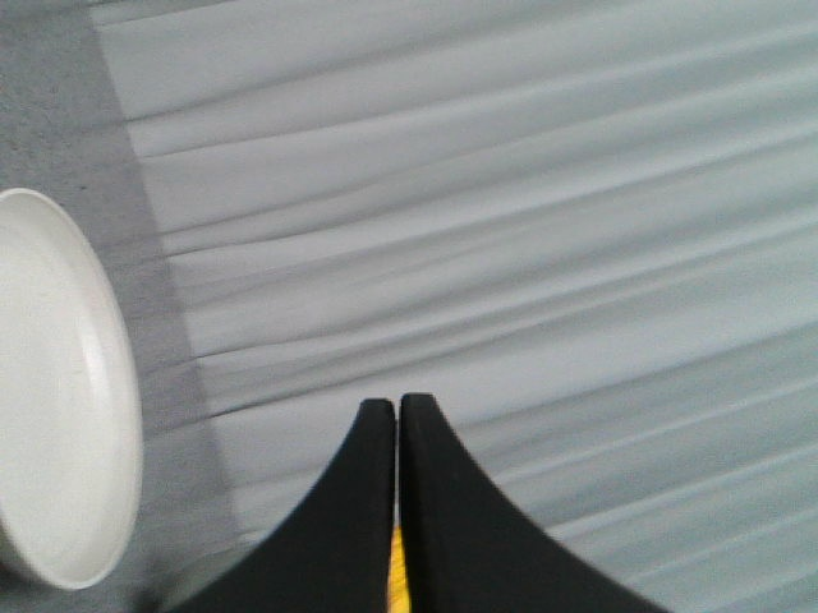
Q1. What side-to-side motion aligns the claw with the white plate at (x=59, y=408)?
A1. left: 0.194 meters

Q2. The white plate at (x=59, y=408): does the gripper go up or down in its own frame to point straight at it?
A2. down

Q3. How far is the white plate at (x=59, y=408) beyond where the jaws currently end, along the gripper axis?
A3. around 0.228 meters

